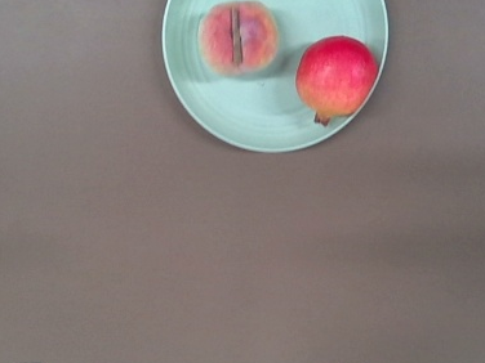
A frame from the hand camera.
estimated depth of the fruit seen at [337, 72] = 46 cm
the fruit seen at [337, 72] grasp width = 8 cm
